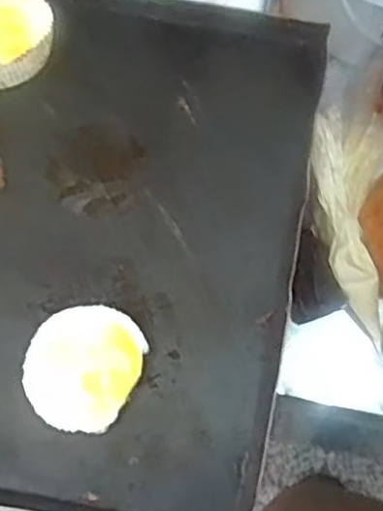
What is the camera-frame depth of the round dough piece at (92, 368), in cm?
44.1
